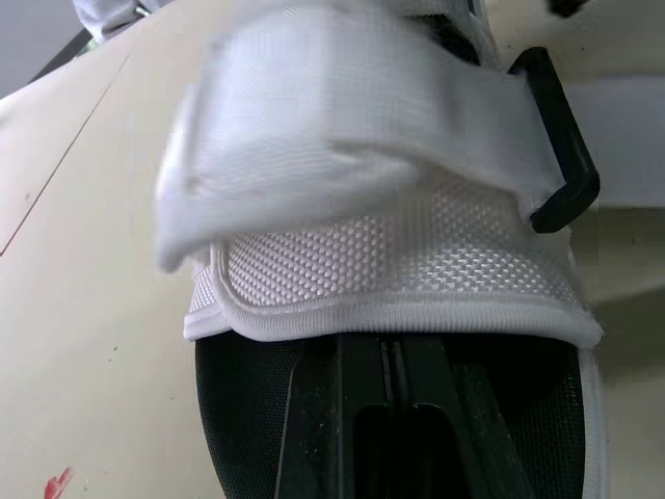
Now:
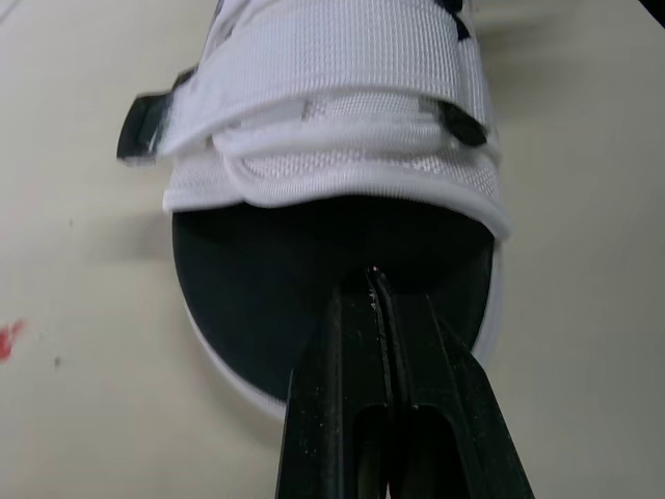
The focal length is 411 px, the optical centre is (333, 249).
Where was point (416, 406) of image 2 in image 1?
on the gripper
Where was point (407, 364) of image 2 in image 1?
on the gripper
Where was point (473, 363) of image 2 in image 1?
on the gripper
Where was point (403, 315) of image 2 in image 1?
on the gripper
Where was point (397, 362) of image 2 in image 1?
on the gripper
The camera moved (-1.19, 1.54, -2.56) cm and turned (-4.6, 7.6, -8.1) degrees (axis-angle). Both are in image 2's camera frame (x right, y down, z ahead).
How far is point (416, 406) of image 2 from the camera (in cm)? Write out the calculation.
Same point in image 1: it moves with the camera, so can't triangulate
Estimated depth ~ 5.7 cm
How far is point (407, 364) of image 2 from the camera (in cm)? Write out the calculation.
Same point in image 1: it moves with the camera, so can't triangulate
Estimated depth ~ 6.2 cm
